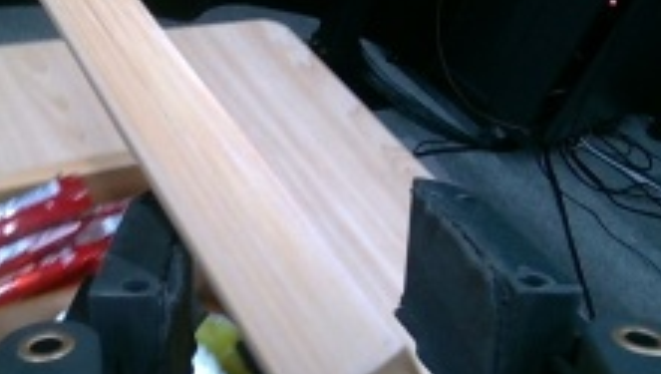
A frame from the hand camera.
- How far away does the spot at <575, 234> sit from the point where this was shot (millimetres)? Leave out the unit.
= 1653
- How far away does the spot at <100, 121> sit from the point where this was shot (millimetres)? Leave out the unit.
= 459
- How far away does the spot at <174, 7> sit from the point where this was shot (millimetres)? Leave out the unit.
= 1554
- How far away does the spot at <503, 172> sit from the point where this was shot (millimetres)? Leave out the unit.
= 1750
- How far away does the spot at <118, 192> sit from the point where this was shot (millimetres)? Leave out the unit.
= 340
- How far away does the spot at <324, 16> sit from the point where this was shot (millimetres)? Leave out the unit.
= 1730
